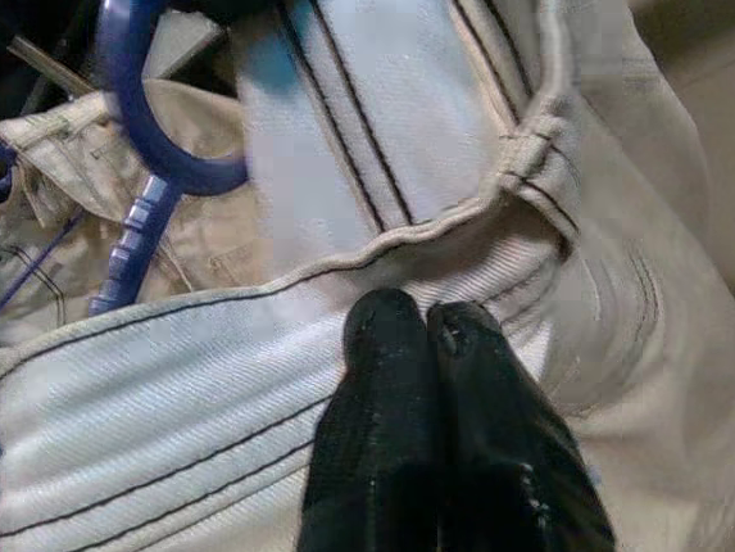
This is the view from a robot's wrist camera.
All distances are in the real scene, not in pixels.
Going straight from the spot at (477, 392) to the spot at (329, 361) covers 0.043m.
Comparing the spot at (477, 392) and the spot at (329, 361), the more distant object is the spot at (329, 361).
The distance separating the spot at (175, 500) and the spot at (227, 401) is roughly 0.018m.
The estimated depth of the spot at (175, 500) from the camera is 0.089m.
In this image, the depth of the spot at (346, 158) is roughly 0.103m.
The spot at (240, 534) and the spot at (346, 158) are 0.072m apart.
